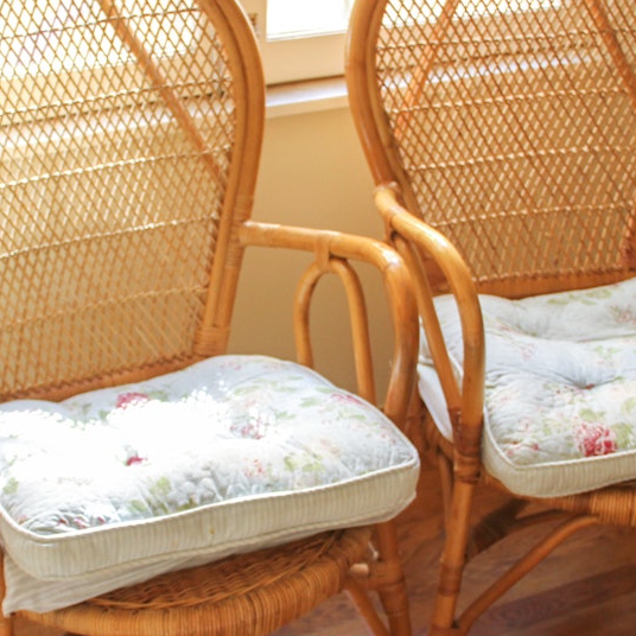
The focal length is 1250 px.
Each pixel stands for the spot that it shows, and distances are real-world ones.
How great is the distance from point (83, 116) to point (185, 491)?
585mm

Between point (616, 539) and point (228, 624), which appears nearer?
point (228, 624)

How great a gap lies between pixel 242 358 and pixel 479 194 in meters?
0.48

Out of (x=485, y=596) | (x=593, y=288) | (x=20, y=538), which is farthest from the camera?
(x=593, y=288)

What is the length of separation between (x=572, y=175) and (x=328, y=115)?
403 millimetres

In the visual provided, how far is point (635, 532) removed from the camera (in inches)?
83.6

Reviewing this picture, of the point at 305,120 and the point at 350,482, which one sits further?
the point at 305,120

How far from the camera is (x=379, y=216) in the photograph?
2169 millimetres

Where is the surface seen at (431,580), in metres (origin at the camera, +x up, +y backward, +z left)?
(-0.42, -1.98, -0.18)

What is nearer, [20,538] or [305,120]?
[20,538]

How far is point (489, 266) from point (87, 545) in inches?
35.9

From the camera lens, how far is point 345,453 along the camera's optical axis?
1.39 metres

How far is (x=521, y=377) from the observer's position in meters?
1.61

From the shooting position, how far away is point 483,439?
5.02 ft

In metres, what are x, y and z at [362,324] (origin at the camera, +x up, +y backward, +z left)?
(-0.01, -1.58, -0.06)

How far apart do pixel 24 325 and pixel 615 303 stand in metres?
0.86

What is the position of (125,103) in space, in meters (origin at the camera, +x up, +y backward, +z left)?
(0.28, -1.68, 0.25)

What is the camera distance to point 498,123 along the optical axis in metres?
1.91

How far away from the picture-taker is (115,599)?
4.29 ft

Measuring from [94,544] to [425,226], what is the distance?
23.6 inches

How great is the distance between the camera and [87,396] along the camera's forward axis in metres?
1.62

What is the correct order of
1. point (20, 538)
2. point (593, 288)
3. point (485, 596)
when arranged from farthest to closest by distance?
1. point (593, 288)
2. point (485, 596)
3. point (20, 538)

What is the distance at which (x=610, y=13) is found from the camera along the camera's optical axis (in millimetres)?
1922
